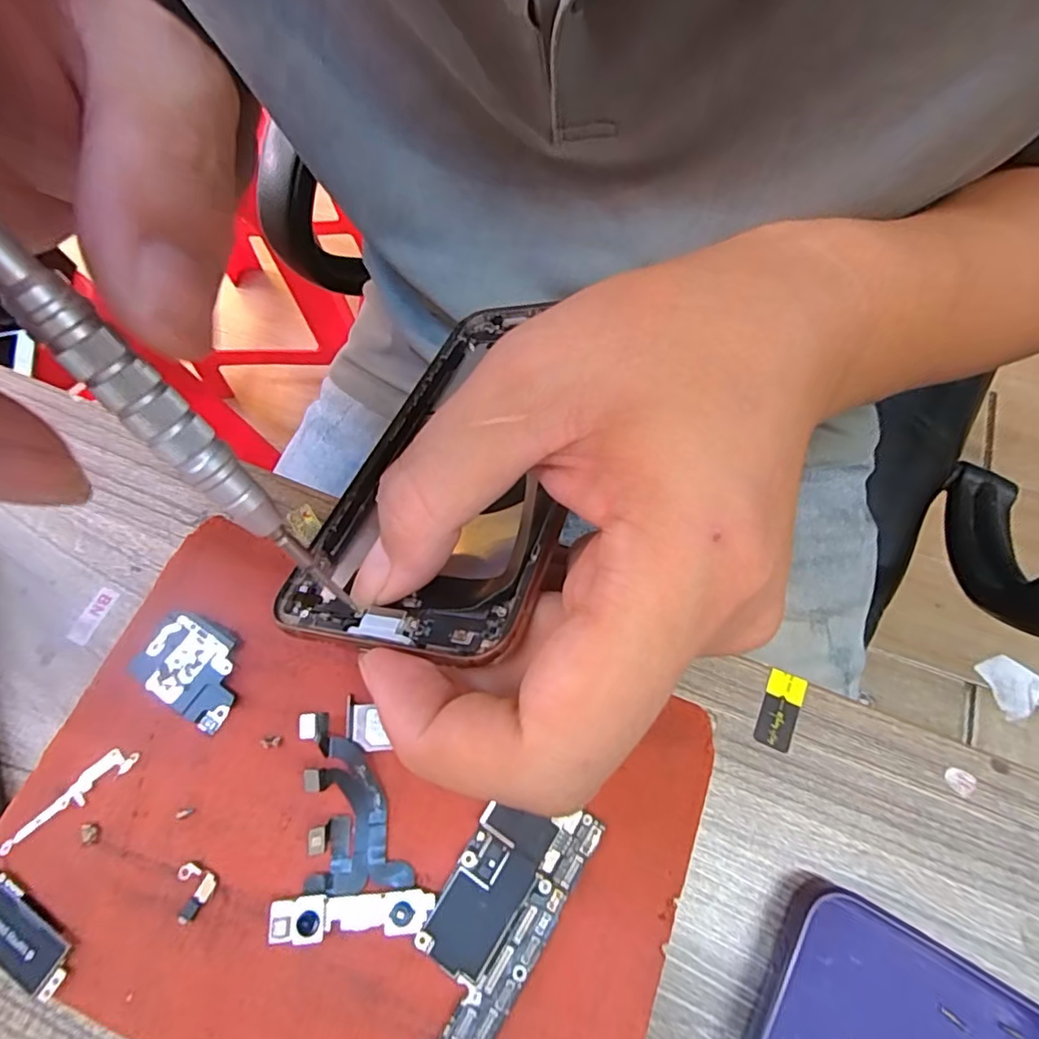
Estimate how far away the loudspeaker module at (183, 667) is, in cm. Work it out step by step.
Opposite edges: (148, 642), (234, 703)
Physical size ≈ 2.8 cm
Size in the image = √((234 - 148)² + (703 - 642)²) = 105 px
Focal length ≈ 580 px
Depth = focal length × physical size / size in the image = 580 × 2.8 / 105 = 15.5 cm
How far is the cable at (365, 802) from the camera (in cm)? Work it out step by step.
Opposite edges: (324, 712), (331, 897)
Physical size ≈ 4.5 cm
Size in the image = √((331 - 324)² + (897 - 712)²) = 185 px
Depth = focal length × physical size / size in the image = 580 × 4.5 / 185 = 14.1 cm
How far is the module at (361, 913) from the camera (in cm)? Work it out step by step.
Opposite edges: (268, 923), (432, 912)
Physical size ≈ 3.7 cm
Size in the image = √((432 - 268)² + (923 - 912)²) = 164 px
Depth = focal length × physical size / size in the image = 580 × 3.7 / 164 = 13.1 cm
